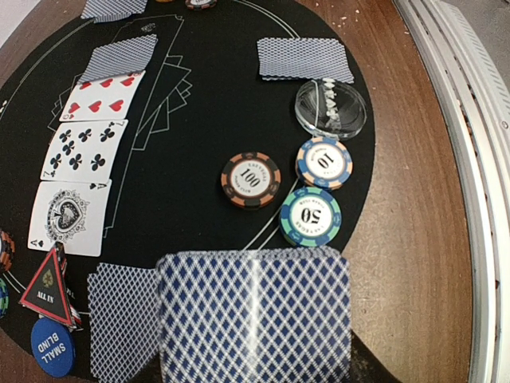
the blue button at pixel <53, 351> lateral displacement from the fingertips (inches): left by 6
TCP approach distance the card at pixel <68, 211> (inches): 4
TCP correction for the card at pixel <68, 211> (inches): left by 6 and up by 0
